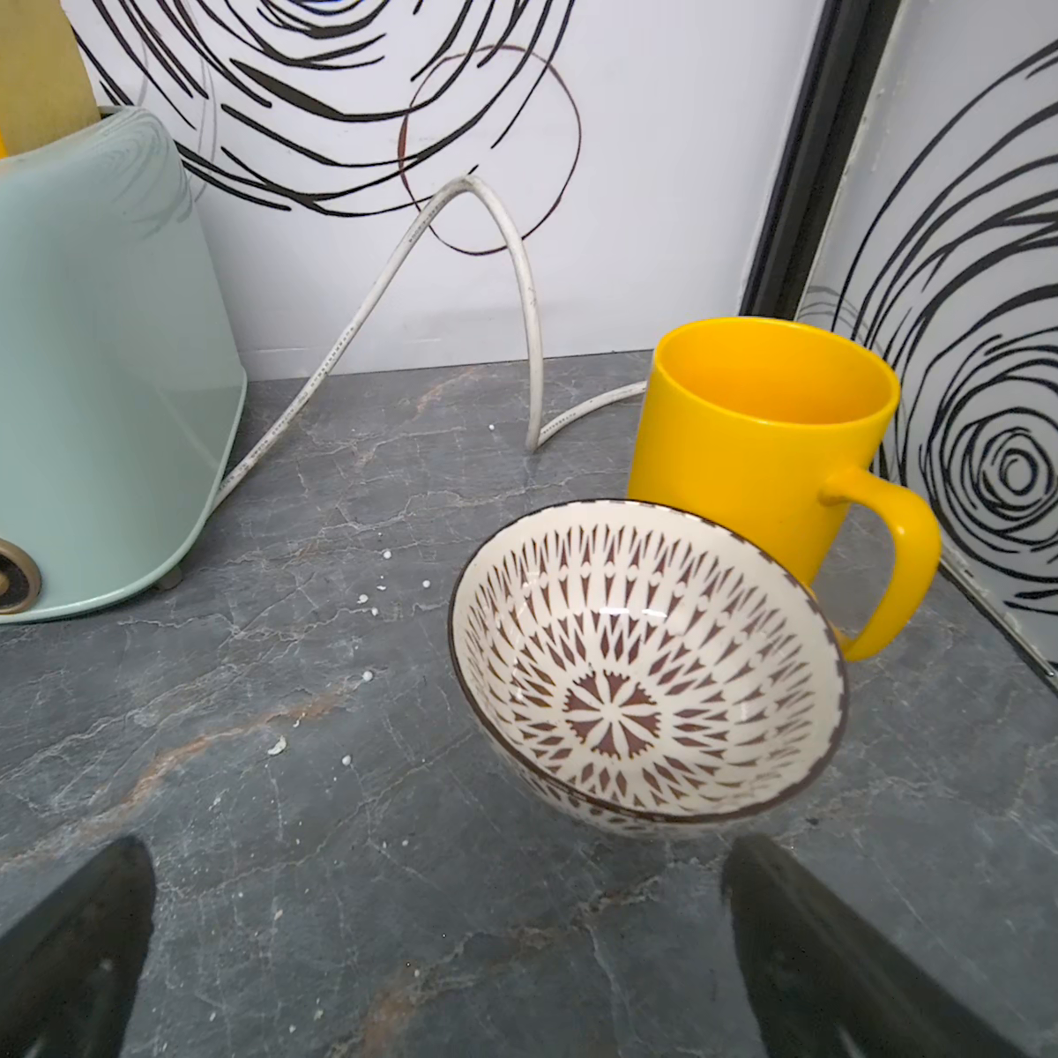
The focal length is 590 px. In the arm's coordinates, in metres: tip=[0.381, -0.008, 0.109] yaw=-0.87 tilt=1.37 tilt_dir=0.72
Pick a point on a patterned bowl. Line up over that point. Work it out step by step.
Patterned bowl: at (650, 666)
Spot straight below the gripper: (466, 1051)
Gap right in the image ≈ 0.070 m
Gap up in the image ≈ 0.100 m
Image right, in the arm's axes = (cos(yaw), sin(yaw)) = (cos(-0.87), sin(-0.87)) = (0.645, -0.764)
Image up, in the arm's axes = (-sin(yaw), cos(yaw)) = (0.764, 0.645)
Move = gap right × image right + gap up × image up = 0.070 × (0.645, -0.764) + 0.100 × (0.764, 0.645) = (0.122, 0.011) m
New position = tip + move = (0.381, -0.008) + (0.122, 0.011) = (0.503, 0.003) m
Length of the move = √(0.122² + 0.011²) = 0.122 m
Lined up before the move (within 0.02 m)? 0.122 ≥ 0.02, so no
